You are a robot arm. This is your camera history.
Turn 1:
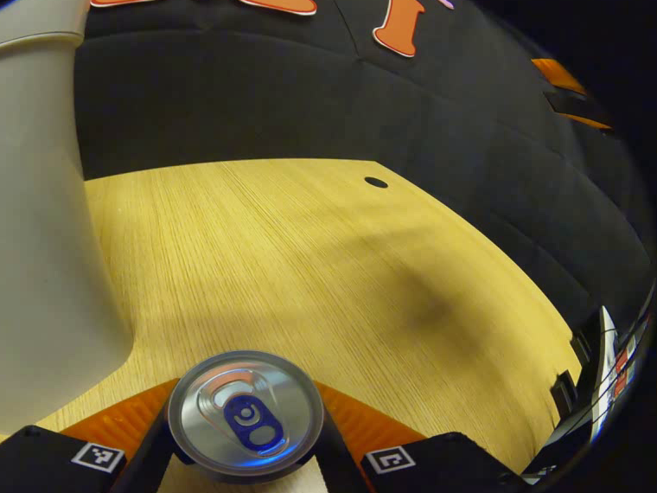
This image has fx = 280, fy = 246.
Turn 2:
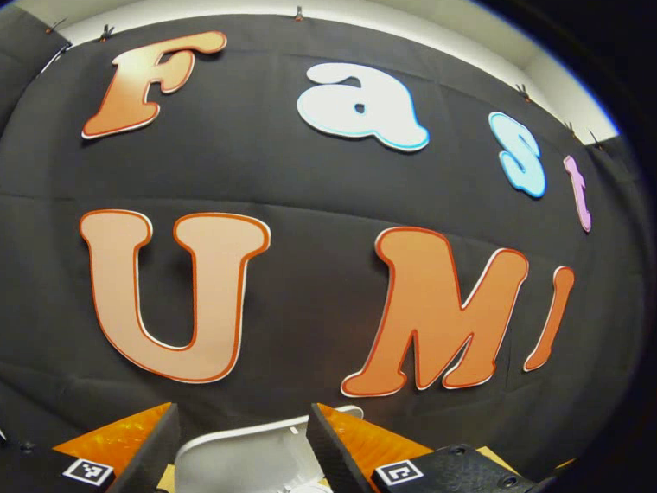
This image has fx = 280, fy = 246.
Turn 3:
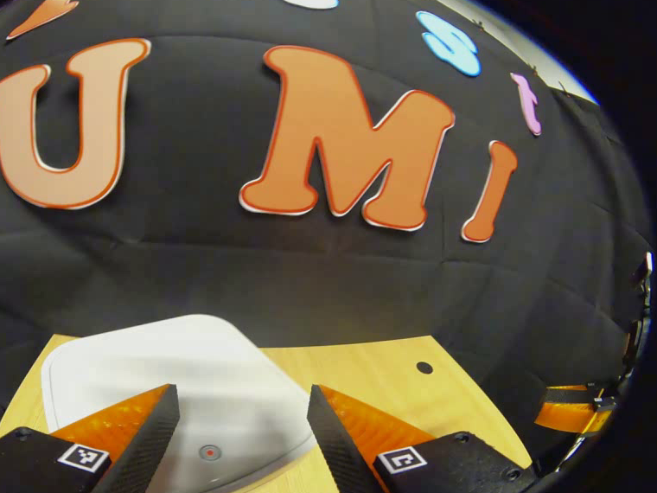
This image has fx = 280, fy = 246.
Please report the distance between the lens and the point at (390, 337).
That's 80.4 cm.
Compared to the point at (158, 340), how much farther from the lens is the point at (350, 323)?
The point at (350, 323) is 44.2 cm farther back.
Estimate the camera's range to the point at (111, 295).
It's 39.9 cm away.
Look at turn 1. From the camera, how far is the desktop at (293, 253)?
The depth is 34.7 cm.
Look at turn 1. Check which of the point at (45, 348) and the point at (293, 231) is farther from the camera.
The point at (293, 231) sits farther back.
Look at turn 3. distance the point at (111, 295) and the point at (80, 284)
Just about 6.9 cm.
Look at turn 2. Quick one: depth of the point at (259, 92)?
41.1 cm, roughly.
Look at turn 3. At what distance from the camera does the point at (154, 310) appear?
45.3 cm or so.
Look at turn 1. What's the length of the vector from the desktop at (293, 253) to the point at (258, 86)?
Just about 38.6 cm.
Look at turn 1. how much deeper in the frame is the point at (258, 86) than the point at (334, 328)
The point at (258, 86) sits 18.4 cm further back.
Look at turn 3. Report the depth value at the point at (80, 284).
Somewhere near 36.4 cm.
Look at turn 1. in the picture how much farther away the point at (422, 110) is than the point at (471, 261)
I'd say 23.2 cm.
